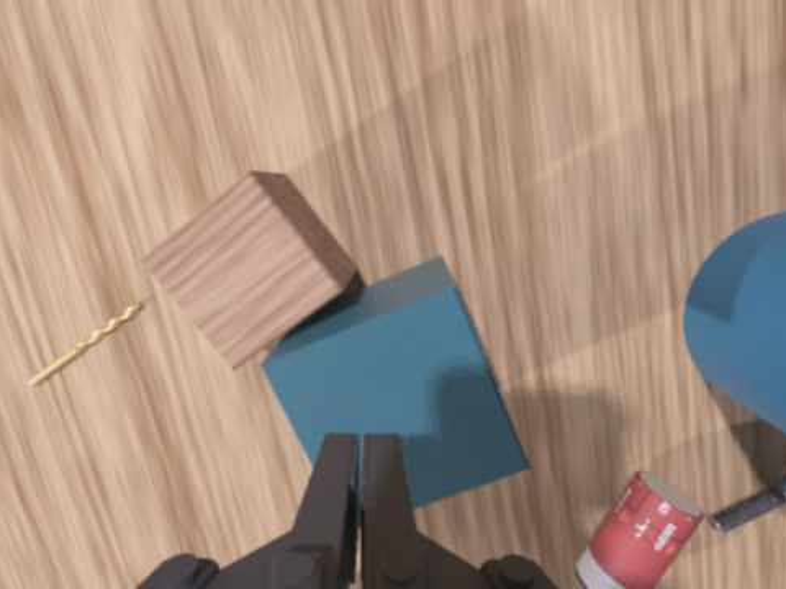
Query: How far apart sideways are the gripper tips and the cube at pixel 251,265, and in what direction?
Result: left by 3.5 cm
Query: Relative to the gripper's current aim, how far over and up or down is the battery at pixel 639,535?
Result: right by 10.1 cm and down by 7.0 cm
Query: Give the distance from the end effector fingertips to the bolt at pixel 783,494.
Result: 18.7 cm
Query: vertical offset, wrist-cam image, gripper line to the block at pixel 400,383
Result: up by 0.6 cm
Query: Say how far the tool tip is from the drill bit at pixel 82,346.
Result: 15.3 cm
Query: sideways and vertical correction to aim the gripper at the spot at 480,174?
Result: right by 4.1 cm and up by 6.2 cm
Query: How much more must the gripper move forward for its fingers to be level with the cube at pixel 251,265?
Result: 5.3 cm
